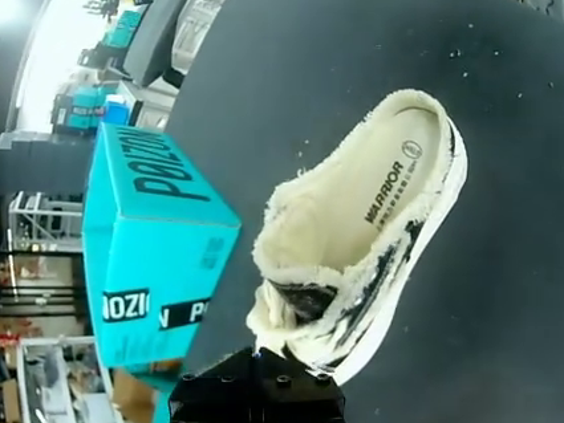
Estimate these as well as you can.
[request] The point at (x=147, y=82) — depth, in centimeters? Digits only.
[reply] 101.5
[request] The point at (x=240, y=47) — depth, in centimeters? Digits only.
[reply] 42.0
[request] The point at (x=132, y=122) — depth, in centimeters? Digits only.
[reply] 110.5
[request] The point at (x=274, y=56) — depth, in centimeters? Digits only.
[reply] 35.2
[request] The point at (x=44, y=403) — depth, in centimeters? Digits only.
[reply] 105.4
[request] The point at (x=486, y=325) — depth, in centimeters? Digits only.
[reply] 14.8
